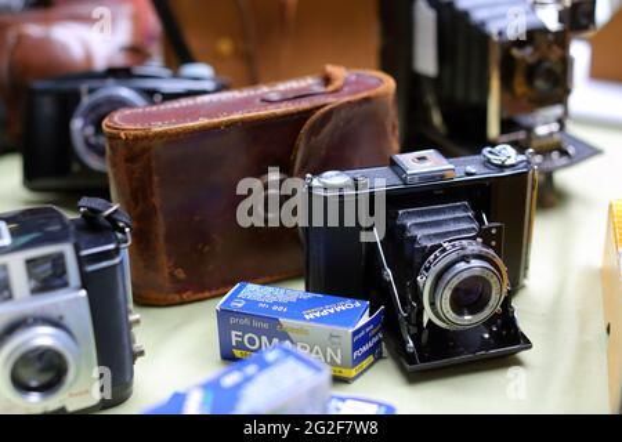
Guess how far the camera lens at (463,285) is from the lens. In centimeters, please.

64.7 cm or so.

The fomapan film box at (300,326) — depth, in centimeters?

About 64.2 cm from the camera.

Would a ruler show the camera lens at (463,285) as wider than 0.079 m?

no

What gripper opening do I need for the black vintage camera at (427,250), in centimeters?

I'd say 11.1 cm.

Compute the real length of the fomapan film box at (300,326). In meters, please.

About 0.079 m, I think.

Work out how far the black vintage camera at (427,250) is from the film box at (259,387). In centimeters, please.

It comes to 11.9 cm.

